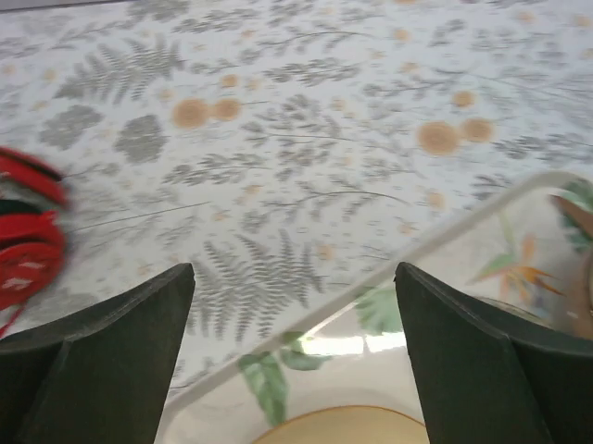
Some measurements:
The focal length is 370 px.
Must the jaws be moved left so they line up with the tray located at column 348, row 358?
No.
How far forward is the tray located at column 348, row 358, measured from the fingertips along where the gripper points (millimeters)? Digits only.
27
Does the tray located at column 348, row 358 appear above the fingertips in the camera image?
No.
